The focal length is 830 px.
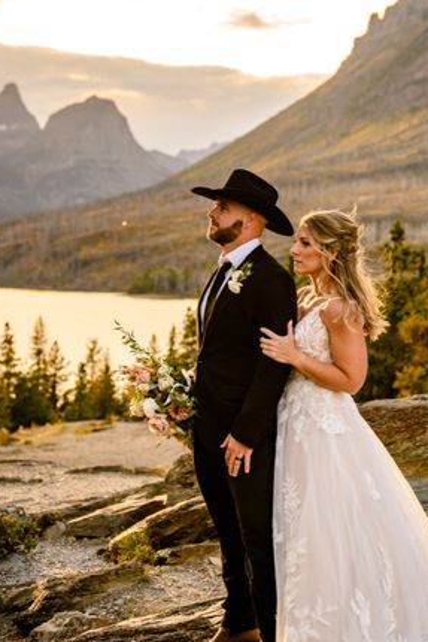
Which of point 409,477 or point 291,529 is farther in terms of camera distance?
point 409,477

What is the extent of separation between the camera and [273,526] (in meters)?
5.86

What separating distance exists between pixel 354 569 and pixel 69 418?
47.7 meters

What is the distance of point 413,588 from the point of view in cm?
599

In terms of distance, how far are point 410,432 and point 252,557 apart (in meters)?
8.56

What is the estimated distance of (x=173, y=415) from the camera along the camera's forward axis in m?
6.50

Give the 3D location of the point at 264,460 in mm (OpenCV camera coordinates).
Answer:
(355, 966, 5814)

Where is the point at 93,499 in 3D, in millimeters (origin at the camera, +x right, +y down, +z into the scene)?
(-2382, 3525, 16879)

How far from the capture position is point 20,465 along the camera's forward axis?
25674 millimetres

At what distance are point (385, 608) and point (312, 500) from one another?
2.96 ft

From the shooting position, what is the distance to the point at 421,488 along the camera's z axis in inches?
522

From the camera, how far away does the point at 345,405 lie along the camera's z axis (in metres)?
5.86

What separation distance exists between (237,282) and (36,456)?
24125mm

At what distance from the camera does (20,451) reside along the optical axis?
29981 millimetres

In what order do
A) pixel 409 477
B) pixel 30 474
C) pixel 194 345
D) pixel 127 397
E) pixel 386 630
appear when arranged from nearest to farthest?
pixel 386 630 → pixel 127 397 → pixel 409 477 → pixel 30 474 → pixel 194 345

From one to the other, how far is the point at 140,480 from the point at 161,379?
17774 mm

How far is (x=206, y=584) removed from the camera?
1105 cm

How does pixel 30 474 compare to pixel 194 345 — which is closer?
pixel 30 474

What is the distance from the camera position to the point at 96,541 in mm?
14325

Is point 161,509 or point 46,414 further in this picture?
point 46,414

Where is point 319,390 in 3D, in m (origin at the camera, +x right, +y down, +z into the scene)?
(0.75, 0.49, 5.86)

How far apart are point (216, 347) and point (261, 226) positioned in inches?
37.3

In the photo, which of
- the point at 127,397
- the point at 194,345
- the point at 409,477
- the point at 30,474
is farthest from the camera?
the point at 194,345
